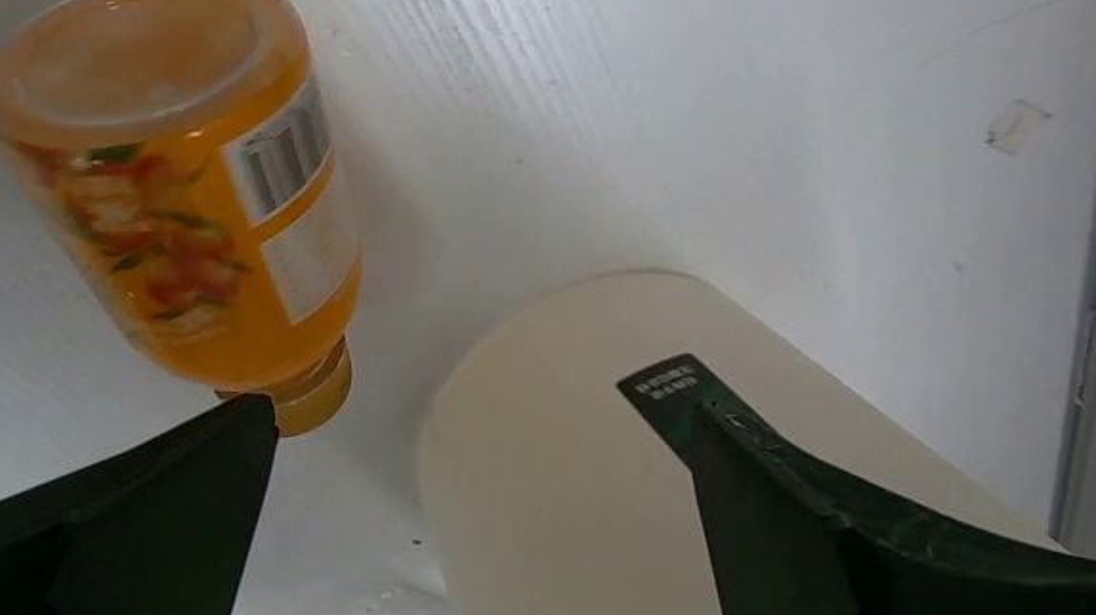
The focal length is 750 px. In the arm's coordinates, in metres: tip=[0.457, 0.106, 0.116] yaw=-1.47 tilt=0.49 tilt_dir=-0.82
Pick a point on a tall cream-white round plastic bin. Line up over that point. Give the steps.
Tall cream-white round plastic bin: at (560, 503)
Where the gripper would land: (355, 208)
Error right in the picture ≈ 0.029 m
Error up in the picture ≈ -0.056 m
Picture right, in the arm's axes = (cos(yaw), sin(yaw)) = (cos(-1.47), sin(-1.47)) = (0.101, -0.995)
Picture up, in the arm's axes = (-sin(yaw), cos(yaw)) = (0.995, 0.101)
Move = error right × picture right + error up × picture up = 0.029 × (0.101, -0.995) + (-0.056) × (0.995, 0.101) = (-0.053, -0.035) m
New position = tip + move = (0.457, 0.106) + (-0.053, -0.035) = (0.404, 0.071) m
Distance to move = √((-0.053)² + (-0.035)²) = 0.064 m
Lined up before moving (within 0.02 m)? 0.064 ≥ 0.02, so no
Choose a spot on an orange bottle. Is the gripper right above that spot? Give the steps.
Orange bottle: at (151, 107)
Where the gripper would land: (355, 208)
Error right in the picture ≈ -0.047 m
Error up in the picture ≈ 0.055 m
Picture right, in the arm's axes = (cos(yaw), sin(yaw)) = (cos(-1.47), sin(-1.47)) = (0.101, -0.995)
Picture up, in the arm's axes = (-sin(yaw), cos(yaw)) = (0.995, 0.101)
Move = error right × picture right + error up × picture up = -0.047 × (0.101, -0.995) + 0.055 × (0.995, 0.101) = (0.050, 0.052) m
New position = tip + move = (0.457, 0.106) + (0.050, 0.052) = (0.507, 0.158) m
Distance to move = √(0.050² + 0.052²) = 0.072 m
Lined up (within 0.02 m)? 0.072 ≥ 0.02, so no
